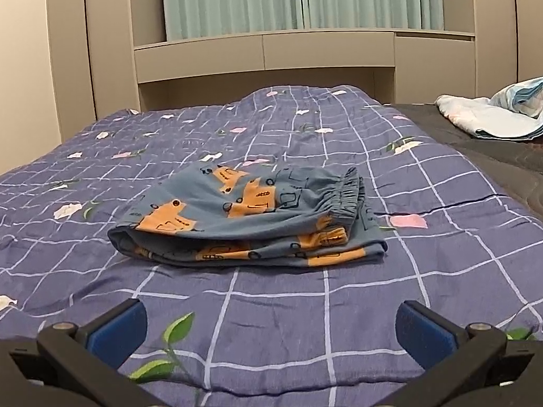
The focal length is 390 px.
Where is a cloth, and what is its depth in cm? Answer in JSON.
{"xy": [333, 230], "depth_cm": 30.6}
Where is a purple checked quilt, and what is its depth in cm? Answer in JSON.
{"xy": [17, 256], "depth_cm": 37.0}
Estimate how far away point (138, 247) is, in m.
0.32
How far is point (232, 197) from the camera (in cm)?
40.6
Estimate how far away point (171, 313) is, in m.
0.24
